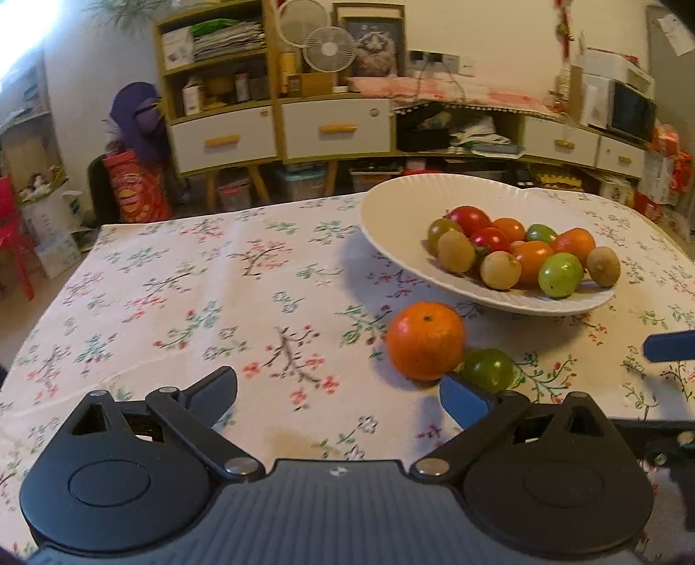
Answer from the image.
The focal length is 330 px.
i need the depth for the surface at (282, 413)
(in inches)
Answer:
Roughly 6.2 in.
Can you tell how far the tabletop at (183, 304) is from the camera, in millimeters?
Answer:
Roughly 225 mm.
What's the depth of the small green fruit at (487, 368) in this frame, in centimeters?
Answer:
Roughly 14.6 cm.
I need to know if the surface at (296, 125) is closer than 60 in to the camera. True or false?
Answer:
True.
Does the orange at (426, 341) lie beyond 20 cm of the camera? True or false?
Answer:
False.
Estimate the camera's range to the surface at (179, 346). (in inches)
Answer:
Roughly 7.6 in.
